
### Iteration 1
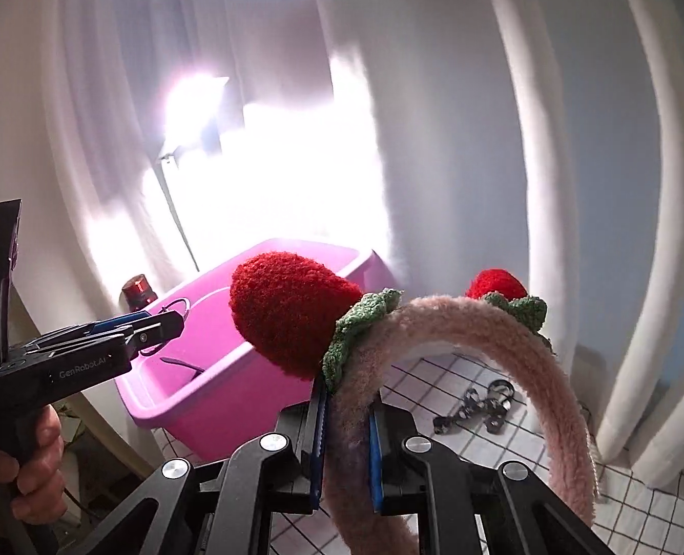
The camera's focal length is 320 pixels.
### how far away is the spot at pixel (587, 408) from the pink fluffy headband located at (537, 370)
35.8 cm

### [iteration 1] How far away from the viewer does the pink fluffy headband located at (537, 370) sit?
10.0 cm

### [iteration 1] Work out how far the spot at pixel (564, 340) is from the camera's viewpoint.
24.6 cm


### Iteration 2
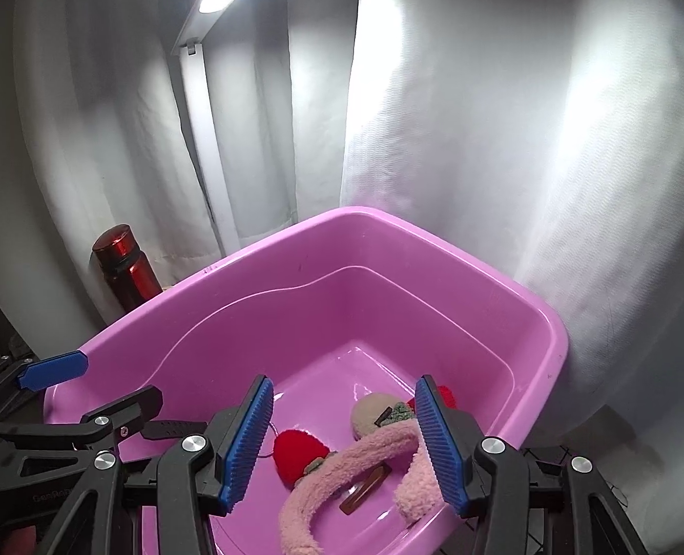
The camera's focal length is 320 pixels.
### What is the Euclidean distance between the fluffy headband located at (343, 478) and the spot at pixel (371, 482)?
4.0 cm

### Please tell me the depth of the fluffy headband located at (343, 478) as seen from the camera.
24.3 cm

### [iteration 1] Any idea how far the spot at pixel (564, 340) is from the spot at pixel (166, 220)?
71.8 cm

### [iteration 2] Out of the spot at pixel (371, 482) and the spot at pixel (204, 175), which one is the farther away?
The spot at pixel (204, 175)

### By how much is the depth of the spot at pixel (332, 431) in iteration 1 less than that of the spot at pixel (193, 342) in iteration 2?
16.6 cm

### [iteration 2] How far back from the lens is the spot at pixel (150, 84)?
28.7 cm

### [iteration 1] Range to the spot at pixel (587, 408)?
30.2 cm

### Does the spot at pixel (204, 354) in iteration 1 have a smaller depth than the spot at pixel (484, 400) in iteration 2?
No

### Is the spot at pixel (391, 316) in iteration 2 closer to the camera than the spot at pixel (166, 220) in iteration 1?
Yes

